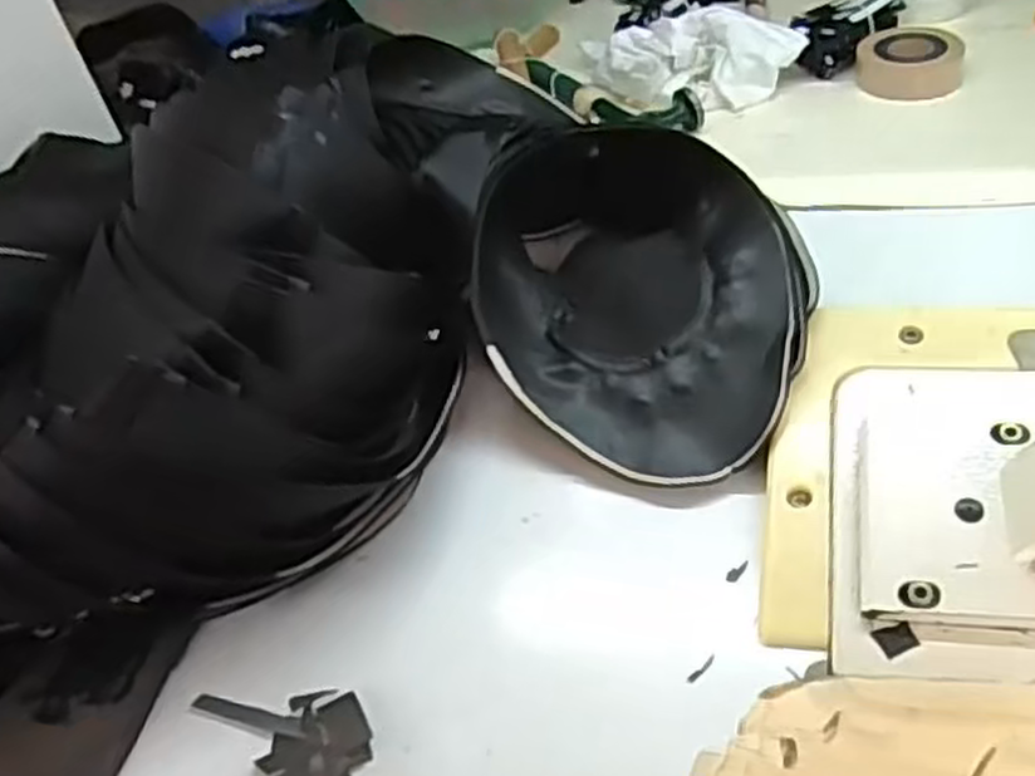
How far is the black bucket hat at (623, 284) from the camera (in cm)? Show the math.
Edge pixels: (643, 127), (643, 484)
Real size ≈ 20.3 cm
Size in the image = 484 − 127 = 357 px
Focal length ≈ 960 px
Distance = focal length × real size ÷ size in the image = 960 × 20.3 ÷ 357 = 54.6 cm
